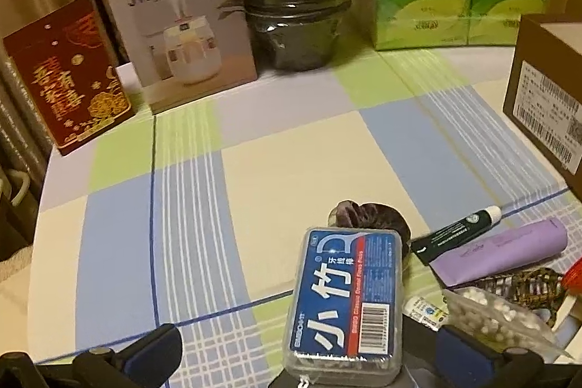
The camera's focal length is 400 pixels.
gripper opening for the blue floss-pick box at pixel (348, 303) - 0.054 metres
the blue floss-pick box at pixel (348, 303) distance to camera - 0.190 metres
